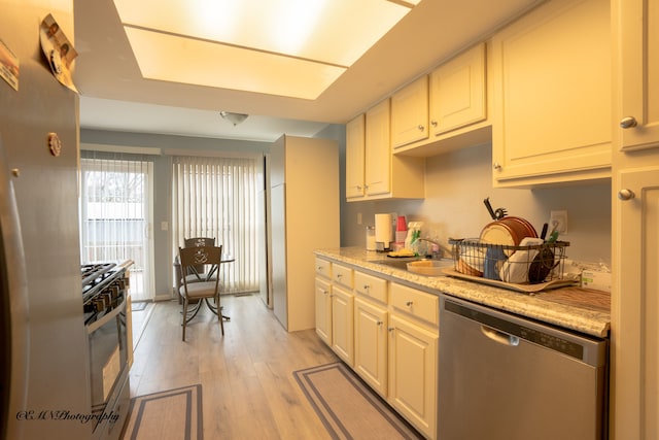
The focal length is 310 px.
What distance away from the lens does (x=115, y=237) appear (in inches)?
173

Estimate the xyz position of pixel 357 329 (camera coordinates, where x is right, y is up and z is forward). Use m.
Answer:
(0.20, -0.78, 2.21)

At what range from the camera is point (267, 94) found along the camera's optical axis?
2.48 m

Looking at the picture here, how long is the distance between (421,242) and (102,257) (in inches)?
170

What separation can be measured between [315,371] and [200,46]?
2.49 meters

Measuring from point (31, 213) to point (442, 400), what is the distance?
5.26 ft

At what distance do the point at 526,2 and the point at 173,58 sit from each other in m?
2.13

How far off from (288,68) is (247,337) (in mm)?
2549

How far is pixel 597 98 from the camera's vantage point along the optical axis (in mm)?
1144

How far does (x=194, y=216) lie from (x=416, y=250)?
359 cm

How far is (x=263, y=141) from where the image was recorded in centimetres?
510

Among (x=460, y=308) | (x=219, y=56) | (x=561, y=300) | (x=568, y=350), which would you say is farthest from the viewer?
(x=219, y=56)

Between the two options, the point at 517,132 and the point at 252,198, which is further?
the point at 252,198

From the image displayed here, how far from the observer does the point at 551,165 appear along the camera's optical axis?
129cm

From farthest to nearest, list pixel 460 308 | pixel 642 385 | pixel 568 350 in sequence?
pixel 460 308 > pixel 568 350 > pixel 642 385

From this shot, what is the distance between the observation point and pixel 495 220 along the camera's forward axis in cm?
163

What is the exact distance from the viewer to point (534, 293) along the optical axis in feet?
4.00

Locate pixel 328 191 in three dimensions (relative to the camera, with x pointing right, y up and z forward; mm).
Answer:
(-6, 319, 3432)

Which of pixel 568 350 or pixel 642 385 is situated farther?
pixel 568 350

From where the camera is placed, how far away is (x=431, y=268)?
184cm

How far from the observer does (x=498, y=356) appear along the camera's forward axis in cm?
115

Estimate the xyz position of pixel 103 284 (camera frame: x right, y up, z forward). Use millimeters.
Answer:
(-1080, -310, 1482)

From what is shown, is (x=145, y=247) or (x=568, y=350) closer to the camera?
(x=568, y=350)
